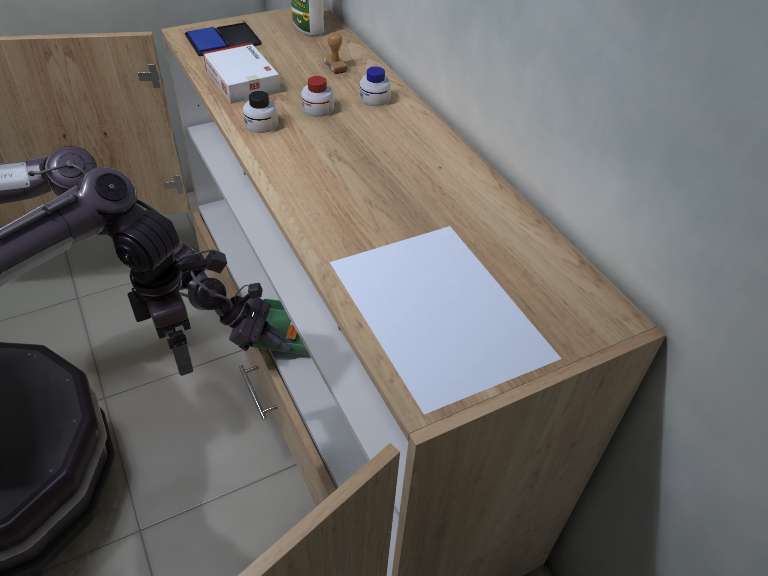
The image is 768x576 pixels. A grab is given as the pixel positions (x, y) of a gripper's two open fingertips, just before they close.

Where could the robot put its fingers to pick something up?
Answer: [[356, 85], [394, 88]]

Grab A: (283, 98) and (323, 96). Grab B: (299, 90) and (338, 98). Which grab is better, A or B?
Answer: B

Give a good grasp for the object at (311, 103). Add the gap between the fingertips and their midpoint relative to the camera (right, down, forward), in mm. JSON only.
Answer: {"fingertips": [[294, 97], [339, 96]], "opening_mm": 86, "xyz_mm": [-128, -367, 1271]}

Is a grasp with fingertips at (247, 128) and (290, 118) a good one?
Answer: No

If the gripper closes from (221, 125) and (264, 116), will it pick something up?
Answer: No

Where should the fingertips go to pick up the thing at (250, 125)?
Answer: [[238, 110], [282, 115]]

